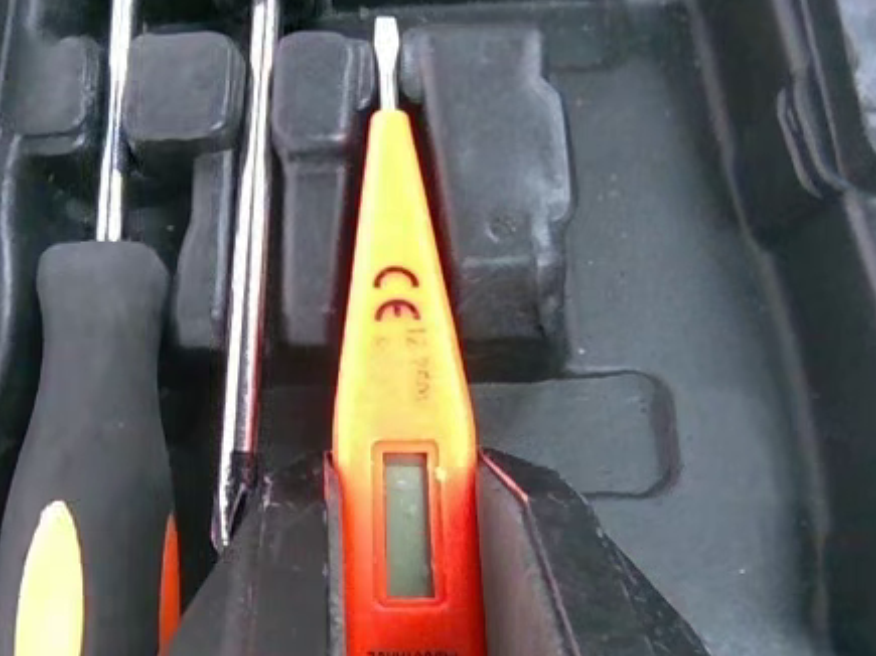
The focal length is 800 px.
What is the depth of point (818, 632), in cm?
10.3
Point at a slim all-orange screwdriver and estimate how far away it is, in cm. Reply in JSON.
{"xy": [393, 538], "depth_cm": 8.7}
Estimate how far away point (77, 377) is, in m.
0.10
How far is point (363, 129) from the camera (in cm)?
10.8
